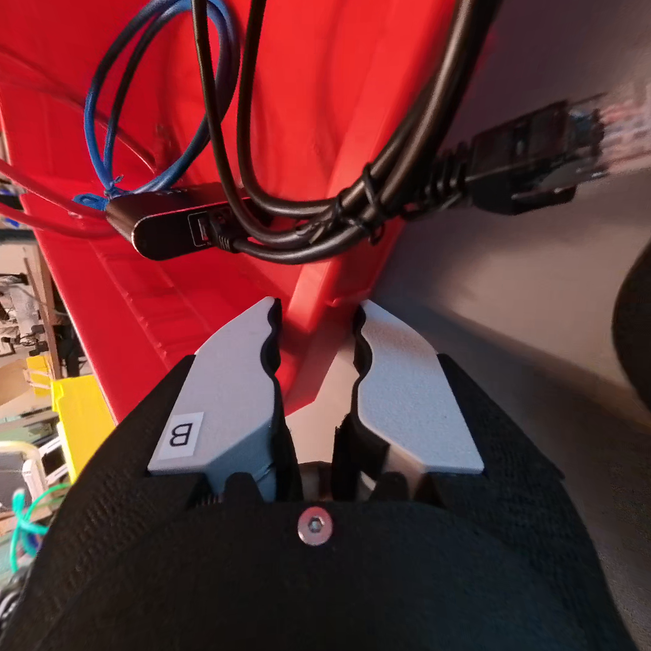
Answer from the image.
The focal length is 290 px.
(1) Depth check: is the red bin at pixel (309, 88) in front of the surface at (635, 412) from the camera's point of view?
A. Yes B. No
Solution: B
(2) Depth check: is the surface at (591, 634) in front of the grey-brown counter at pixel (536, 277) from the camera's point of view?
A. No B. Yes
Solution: B
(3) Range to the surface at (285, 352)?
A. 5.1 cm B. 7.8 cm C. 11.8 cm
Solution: C
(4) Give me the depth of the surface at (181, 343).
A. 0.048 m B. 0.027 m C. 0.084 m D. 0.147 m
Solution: D
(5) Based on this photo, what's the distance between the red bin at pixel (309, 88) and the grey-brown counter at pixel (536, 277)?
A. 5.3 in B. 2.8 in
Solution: A
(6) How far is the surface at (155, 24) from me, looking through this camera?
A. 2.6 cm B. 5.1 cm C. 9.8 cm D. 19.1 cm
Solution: D
